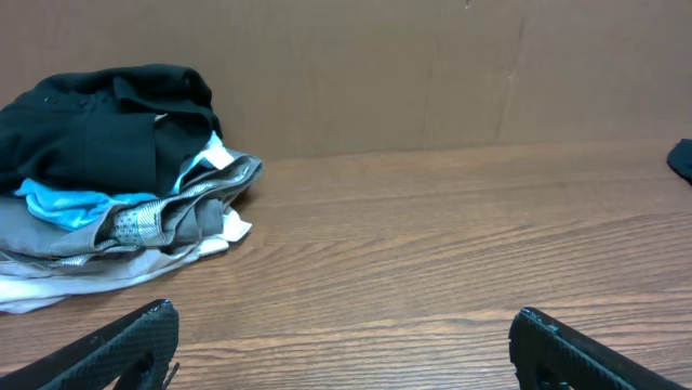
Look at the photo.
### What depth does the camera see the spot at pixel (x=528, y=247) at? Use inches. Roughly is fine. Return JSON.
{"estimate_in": 15}

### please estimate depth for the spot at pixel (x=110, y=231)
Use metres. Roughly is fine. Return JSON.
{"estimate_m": 0.31}

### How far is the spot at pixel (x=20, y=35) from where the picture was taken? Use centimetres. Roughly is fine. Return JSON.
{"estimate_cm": 47}

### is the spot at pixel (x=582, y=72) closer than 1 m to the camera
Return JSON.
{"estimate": true}

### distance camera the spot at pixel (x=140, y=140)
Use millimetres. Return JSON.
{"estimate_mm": 323}

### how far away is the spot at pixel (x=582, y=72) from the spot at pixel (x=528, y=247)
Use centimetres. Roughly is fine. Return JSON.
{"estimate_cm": 40}

